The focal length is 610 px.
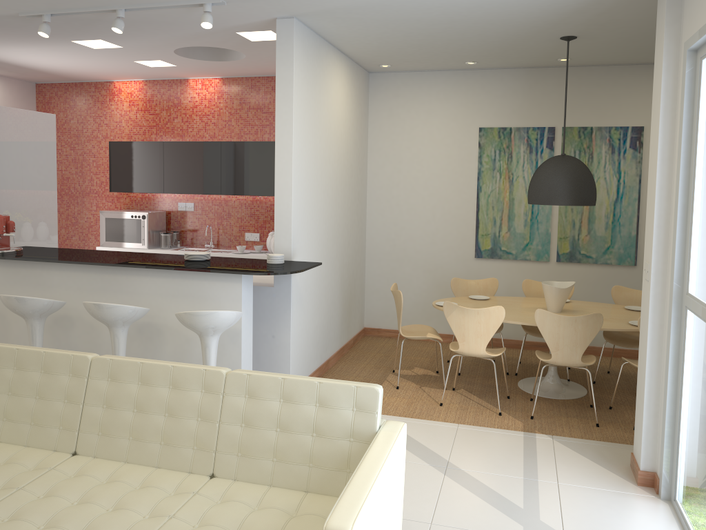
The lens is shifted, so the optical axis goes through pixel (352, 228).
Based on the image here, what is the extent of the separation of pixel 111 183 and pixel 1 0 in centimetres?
357

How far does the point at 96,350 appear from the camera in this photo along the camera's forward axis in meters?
4.90

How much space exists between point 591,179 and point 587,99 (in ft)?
5.66

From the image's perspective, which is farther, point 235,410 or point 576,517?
point 576,517

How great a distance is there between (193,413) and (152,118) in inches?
235

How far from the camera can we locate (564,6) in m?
4.52

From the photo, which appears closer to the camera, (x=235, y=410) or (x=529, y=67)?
(x=235, y=410)

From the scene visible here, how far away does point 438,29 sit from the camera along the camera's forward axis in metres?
5.24

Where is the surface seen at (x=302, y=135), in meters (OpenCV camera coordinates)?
(-0.43, -0.79, 5.20)

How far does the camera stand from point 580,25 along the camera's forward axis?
16.5 feet

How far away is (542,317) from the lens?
191 inches

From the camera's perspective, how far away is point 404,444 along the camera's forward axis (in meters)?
2.86

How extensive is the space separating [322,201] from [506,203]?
2359 mm

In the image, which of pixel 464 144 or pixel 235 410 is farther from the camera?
pixel 464 144

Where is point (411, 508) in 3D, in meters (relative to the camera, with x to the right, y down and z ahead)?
(0.34, 1.61, 3.51)

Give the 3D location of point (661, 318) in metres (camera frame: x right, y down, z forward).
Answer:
(1.89, 0.55, 3.75)

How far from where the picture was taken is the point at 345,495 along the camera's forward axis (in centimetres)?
218

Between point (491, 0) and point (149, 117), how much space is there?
5.28 metres

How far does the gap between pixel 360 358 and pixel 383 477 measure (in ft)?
13.6

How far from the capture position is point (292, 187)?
16.5 ft

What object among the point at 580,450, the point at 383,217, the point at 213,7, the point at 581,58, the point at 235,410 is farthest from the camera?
the point at 383,217

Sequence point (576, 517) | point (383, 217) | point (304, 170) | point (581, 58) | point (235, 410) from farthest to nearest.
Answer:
1. point (383, 217)
2. point (581, 58)
3. point (304, 170)
4. point (576, 517)
5. point (235, 410)

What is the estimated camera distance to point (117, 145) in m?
7.91
